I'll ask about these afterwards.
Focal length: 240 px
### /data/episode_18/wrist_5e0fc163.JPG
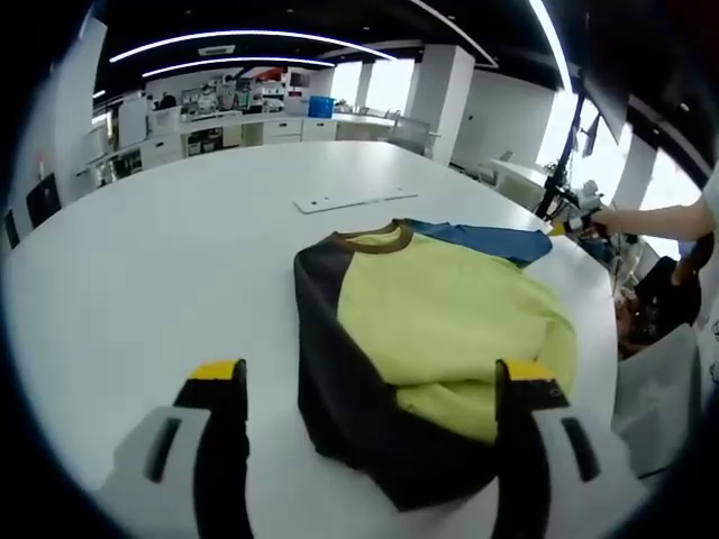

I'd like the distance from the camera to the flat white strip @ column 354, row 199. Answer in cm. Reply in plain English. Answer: The depth is 45.8 cm.
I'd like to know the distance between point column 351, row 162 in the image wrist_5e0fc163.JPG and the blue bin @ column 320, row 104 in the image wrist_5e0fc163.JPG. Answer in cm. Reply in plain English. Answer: approx 206.2 cm
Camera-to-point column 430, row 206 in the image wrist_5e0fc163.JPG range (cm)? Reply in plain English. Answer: I'd estimate 50.5 cm.
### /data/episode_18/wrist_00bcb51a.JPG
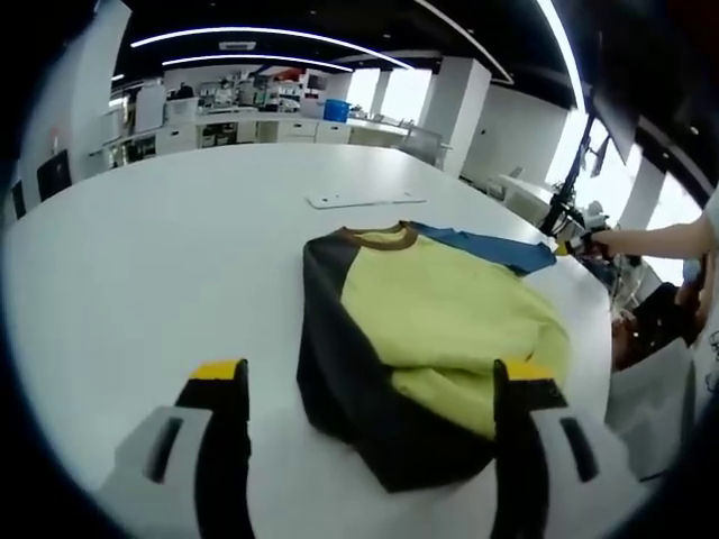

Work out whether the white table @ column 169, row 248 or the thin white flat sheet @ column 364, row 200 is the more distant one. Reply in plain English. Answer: Looks like the thin white flat sheet.
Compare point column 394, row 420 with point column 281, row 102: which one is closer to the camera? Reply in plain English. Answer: point column 394, row 420
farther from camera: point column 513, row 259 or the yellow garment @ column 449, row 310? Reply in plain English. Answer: Point column 513, row 259 lies farther out.
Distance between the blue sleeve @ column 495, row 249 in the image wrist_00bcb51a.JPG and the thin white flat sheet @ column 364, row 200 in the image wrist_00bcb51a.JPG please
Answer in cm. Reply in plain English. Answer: About 29.3 cm.
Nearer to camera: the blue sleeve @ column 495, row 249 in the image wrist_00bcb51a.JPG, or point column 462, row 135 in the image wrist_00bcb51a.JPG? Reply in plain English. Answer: I'd say the blue sleeve @ column 495, row 249 in the image wrist_00bcb51a.JPG.
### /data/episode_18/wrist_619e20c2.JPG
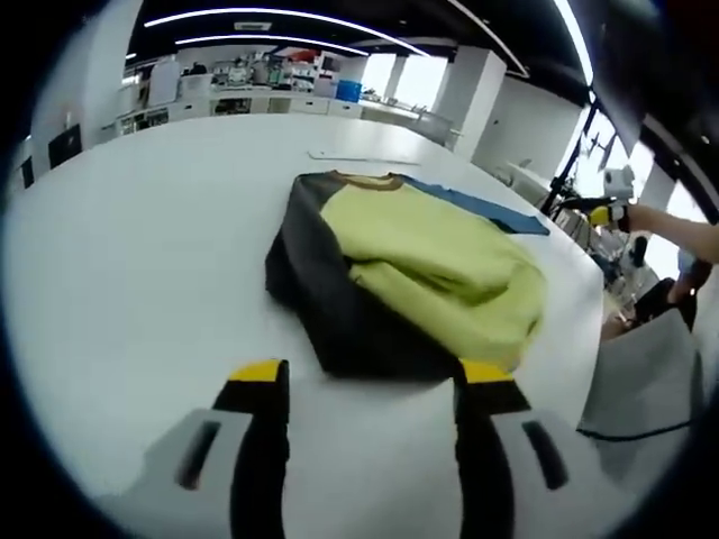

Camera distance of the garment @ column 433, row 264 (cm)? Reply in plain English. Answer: The garment @ column 433, row 264 sits about 21.0 cm away.
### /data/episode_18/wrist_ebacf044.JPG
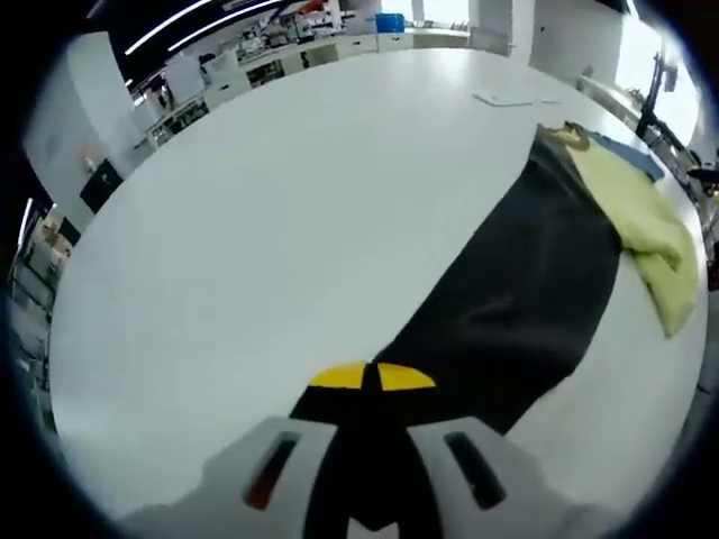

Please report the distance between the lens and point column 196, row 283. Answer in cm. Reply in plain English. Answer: I'd say 17.3 cm.
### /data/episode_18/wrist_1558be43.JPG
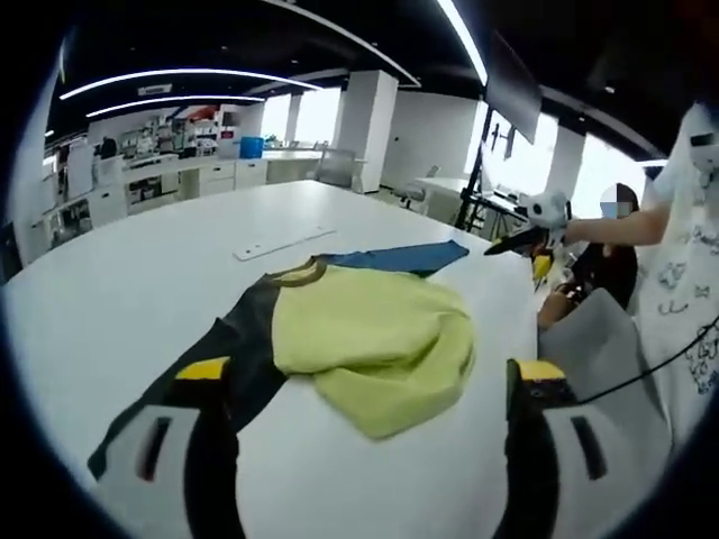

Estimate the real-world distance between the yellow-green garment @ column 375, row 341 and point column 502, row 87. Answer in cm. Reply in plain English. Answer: Straight line: 102.6 cm.
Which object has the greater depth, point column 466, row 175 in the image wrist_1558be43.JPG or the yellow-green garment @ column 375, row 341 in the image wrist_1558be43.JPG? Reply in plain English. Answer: Point column 466, row 175 in the image wrist_1558be43.JPG, I'd say.
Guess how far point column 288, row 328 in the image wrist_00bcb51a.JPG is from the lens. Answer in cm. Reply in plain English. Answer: Point column 288, row 328 in the image wrist_00bcb51a.JPG sits about 20.4 cm away.
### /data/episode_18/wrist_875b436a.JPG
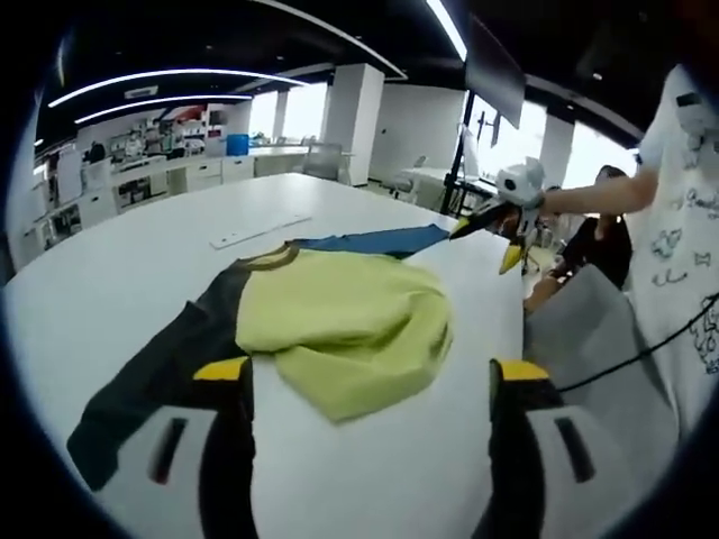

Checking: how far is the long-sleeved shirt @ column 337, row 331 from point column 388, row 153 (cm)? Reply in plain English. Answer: About 550.2 cm.
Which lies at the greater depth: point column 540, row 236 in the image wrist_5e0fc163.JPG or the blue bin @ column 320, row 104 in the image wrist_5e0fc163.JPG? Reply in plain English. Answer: Farther: the blue bin @ column 320, row 104 in the image wrist_5e0fc163.JPG
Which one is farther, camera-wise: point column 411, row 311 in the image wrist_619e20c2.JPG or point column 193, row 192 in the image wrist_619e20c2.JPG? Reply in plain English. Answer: Point column 193, row 192 in the image wrist_619e20c2.JPG is farther.
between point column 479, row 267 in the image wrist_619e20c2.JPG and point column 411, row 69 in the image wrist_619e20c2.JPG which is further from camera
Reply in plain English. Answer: point column 411, row 69 in the image wrist_619e20c2.JPG
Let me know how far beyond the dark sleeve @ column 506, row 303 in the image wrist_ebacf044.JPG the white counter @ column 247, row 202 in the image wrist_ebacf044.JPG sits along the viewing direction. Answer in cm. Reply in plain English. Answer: by 8.8 cm
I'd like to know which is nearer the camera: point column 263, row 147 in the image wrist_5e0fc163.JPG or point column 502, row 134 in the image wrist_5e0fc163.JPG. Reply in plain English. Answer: Should be point column 263, row 147 in the image wrist_5e0fc163.JPG.
